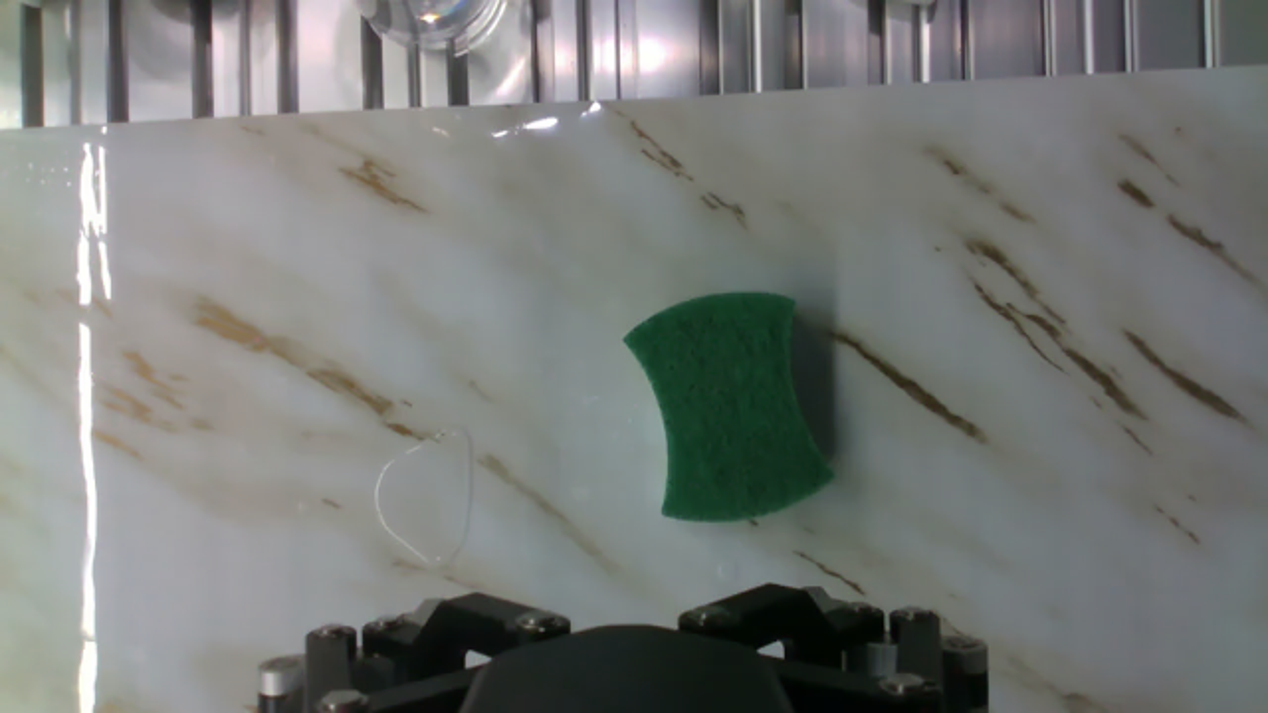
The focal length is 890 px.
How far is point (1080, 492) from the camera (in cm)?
42.6
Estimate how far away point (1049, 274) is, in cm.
42.7
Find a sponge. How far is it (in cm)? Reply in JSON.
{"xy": [710, 347], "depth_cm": 39.5}
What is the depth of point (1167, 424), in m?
0.43
